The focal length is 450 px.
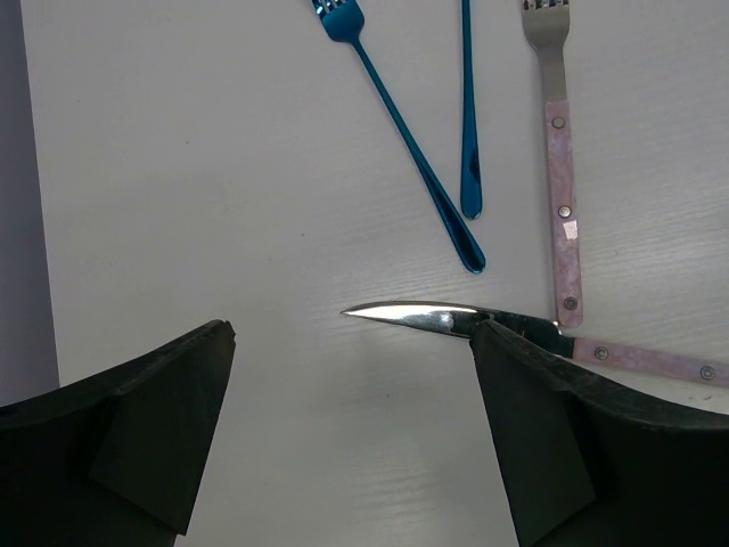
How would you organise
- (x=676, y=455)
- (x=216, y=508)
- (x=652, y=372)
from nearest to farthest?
(x=676, y=455) → (x=652, y=372) → (x=216, y=508)

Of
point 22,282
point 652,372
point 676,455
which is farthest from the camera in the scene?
point 22,282

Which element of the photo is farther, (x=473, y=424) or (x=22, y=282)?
(x=22, y=282)

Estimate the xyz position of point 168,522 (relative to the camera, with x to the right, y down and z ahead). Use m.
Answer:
(-0.047, 0.057, 0.104)

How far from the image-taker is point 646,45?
227mm

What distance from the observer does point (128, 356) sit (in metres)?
0.273

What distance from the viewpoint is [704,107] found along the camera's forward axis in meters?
0.219

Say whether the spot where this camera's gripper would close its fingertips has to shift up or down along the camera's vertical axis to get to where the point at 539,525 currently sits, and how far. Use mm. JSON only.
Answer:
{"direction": "down", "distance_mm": 37}

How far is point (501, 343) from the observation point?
0.394 ft

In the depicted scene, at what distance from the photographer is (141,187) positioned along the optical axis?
282 millimetres

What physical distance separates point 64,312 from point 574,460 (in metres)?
0.311

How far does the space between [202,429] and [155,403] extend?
30 millimetres

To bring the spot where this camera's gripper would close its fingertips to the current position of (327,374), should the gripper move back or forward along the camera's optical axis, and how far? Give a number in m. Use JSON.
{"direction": "forward", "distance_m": 0.097}

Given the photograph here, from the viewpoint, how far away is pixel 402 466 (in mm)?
233

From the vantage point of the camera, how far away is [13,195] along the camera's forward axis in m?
0.298

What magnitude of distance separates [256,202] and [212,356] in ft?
0.493

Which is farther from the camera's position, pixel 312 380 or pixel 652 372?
pixel 312 380

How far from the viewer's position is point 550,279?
22.7 centimetres

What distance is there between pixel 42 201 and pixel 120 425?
11.20 inches

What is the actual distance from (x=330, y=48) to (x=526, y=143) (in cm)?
12.8

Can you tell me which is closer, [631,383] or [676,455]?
[676,455]

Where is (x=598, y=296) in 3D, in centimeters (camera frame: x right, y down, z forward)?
(11.5, 0.8, 22.1)

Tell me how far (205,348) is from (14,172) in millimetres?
277

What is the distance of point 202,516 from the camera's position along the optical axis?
254 millimetres

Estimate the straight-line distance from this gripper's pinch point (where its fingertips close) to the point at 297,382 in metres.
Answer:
0.113

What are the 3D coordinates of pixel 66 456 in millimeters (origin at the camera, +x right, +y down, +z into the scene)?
(-48, 28, 70)

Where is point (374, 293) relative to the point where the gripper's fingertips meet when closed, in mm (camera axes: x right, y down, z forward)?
(9, -9, 96)
